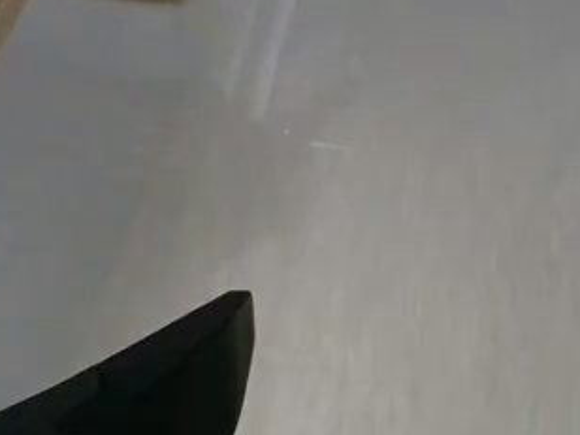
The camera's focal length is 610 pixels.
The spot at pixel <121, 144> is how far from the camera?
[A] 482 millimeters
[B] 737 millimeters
A
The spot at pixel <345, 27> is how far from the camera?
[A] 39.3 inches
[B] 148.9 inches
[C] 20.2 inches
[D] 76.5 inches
C
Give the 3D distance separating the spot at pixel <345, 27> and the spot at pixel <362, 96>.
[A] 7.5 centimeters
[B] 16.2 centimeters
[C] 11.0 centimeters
A
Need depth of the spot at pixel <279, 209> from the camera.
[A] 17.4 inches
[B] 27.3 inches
A
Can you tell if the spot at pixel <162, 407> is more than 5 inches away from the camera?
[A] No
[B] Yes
A
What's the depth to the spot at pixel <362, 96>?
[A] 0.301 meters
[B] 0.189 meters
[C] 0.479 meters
C
